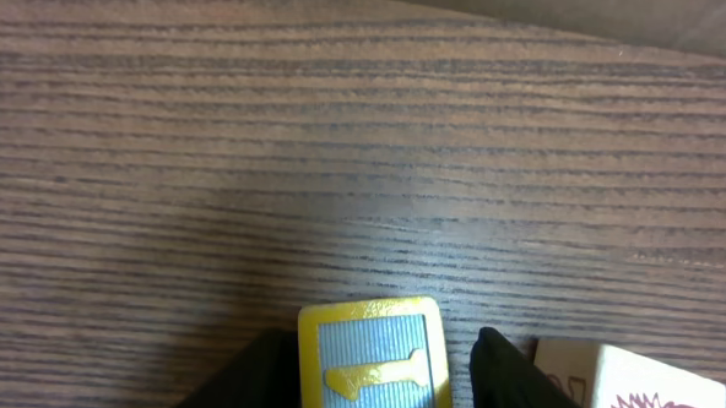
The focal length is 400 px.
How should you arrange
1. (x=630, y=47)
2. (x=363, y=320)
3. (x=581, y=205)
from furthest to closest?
(x=630, y=47)
(x=581, y=205)
(x=363, y=320)

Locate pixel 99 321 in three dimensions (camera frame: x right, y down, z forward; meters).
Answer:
(-0.070, 0.031, 0.106)

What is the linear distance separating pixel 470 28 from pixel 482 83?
23 mm

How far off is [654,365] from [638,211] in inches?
2.40

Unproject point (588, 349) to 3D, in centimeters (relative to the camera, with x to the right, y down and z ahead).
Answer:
(5.4, 3.5, 9.2)

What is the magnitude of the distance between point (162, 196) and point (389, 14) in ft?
0.324

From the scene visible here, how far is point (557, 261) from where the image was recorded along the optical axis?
123mm

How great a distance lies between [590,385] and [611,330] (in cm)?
4.1

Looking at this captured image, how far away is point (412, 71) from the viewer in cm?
13.8

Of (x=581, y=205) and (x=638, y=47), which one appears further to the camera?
(x=638, y=47)

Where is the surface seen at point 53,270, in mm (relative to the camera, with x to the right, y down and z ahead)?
(-84, 18, 108)

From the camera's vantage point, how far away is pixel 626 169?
0.135 metres

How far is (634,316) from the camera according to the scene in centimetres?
12.1

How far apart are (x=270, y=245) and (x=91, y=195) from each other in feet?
0.174

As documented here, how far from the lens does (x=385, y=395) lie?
0.251 feet

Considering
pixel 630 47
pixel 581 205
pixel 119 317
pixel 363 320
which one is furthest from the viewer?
pixel 630 47

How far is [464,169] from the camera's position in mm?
129

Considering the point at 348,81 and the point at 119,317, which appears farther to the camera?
the point at 348,81

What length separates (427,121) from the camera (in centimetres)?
13.3

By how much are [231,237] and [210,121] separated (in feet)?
0.123

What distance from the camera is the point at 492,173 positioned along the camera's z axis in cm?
12.9

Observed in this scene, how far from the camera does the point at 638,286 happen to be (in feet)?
0.405

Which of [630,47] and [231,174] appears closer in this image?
[231,174]
